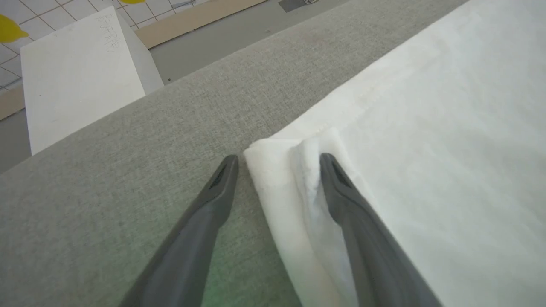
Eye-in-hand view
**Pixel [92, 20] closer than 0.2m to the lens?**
Nope

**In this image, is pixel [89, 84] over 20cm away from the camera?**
Yep

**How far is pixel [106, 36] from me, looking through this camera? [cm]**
Approx. 39.5cm

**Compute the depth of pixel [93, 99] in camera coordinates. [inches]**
Approx. 13.5in

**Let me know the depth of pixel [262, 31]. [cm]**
Approx. 57.8cm

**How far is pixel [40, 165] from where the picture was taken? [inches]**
Approx. 4.1in

